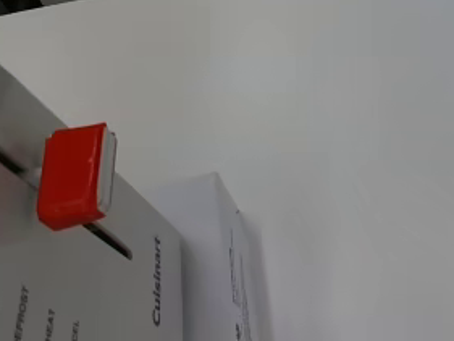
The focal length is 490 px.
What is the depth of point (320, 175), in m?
0.362
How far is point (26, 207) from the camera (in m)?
0.154
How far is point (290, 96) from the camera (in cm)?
41.2
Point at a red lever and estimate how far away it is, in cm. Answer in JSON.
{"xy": [76, 173], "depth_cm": 15.4}
